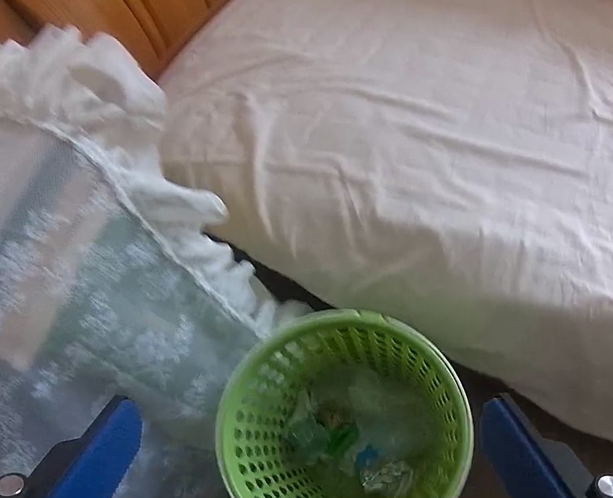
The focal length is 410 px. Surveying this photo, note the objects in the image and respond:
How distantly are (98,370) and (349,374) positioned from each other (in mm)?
376

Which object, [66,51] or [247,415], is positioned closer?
[66,51]

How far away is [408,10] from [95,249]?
743mm

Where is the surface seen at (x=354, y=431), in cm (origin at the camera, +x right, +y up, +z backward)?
(7.2, -27.1, -57.1)

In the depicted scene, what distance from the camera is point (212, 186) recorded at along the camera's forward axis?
24.08 inches

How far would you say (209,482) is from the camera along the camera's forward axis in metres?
0.55

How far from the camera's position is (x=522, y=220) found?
1.538 ft

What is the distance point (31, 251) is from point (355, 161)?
0.43 meters

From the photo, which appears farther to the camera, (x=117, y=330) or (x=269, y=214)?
(x=269, y=214)

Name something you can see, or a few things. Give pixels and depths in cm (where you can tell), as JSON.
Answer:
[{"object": "green perforated wastebasket", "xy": [345, 430], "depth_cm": 56.6}, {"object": "white lace cloth", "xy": [27, 278]}, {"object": "pale pink sheet", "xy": [479, 110], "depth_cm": 56.8}]

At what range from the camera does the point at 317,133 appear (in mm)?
604

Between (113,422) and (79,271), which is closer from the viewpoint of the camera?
(113,422)

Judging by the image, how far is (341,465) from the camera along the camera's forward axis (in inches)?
22.45

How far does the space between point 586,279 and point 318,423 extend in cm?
41.9

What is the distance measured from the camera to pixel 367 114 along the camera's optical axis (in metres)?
0.60

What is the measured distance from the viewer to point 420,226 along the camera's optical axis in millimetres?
495

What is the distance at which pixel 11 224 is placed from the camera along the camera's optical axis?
9.45 inches

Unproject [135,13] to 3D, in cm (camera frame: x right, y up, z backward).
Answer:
(-33.5, 47.4, -67.4)
